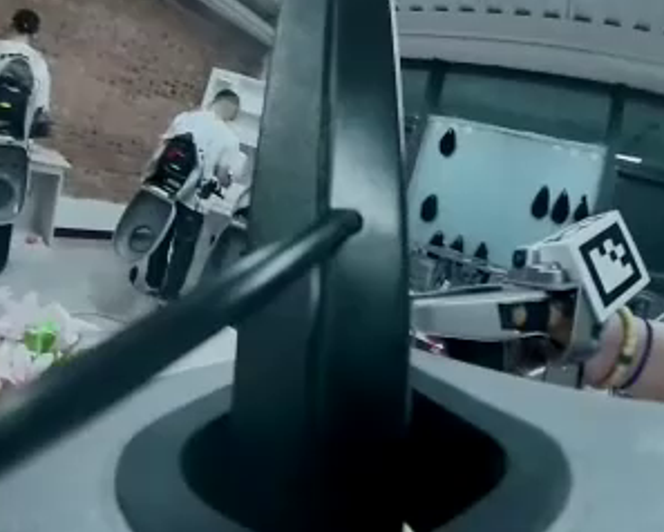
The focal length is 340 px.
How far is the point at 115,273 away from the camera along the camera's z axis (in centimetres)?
242.8

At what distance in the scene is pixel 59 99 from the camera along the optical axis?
208.7 centimetres

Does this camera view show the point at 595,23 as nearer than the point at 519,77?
Yes

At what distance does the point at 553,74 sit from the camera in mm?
2367

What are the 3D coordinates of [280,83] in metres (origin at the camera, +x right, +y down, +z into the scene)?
(-0.015, -0.051, 0.085)

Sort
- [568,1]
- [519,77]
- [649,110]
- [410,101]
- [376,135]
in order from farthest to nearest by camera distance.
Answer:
[410,101] → [519,77] → [649,110] → [568,1] → [376,135]

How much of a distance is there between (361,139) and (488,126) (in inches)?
127.44

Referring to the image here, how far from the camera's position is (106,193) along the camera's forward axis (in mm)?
2788

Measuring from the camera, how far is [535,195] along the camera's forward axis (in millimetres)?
2578

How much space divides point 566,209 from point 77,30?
14.151 feet

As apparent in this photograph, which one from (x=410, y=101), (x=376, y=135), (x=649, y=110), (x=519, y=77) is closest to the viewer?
(x=376, y=135)

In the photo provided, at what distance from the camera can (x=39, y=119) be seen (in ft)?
4.555

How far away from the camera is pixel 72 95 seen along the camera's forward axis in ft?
7.063

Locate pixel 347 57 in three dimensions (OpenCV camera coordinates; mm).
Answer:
(4, -58, 82)

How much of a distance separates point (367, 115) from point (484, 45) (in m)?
3.129

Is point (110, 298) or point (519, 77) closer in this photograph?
point (110, 298)

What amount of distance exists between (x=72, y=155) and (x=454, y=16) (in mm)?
3587

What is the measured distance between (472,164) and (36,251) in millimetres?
3679

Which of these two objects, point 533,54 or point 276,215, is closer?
point 276,215

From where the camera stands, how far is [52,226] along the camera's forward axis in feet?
6.800

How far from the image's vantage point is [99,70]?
222.5 centimetres

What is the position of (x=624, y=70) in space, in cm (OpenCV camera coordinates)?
(233.2, -139.1, 183.5)

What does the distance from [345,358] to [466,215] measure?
3.106 meters
